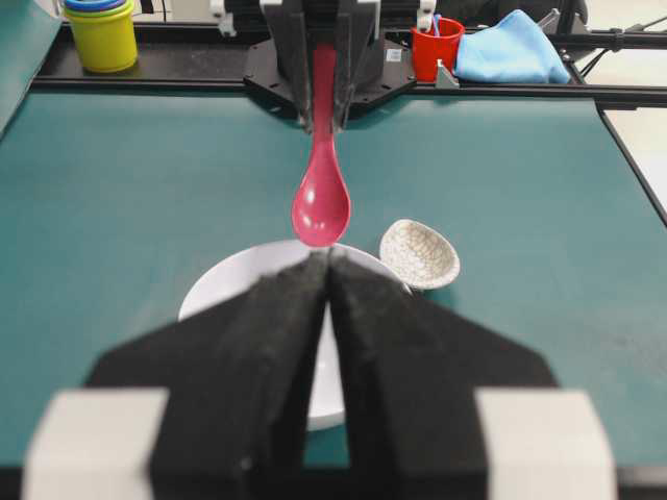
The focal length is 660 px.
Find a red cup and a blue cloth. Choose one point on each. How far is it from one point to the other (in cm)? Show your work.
Red cup: pixel (437, 48), depth ≈ 74.7 cm
Blue cloth: pixel (514, 50), depth ≈ 78.3 cm
Gap in the image plane ≈ 9.8 cm
Depth gap = 78.3 - 74.7 = 3.6 cm
Straight-line distance = √(gap in the image plane² + depth gap²) = √(9.8² + 3.6²) = 10.4 cm
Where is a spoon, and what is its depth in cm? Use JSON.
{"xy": [321, 203], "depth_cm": 33.2}
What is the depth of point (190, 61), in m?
0.793
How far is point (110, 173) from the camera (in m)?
0.612
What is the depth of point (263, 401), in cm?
6.1
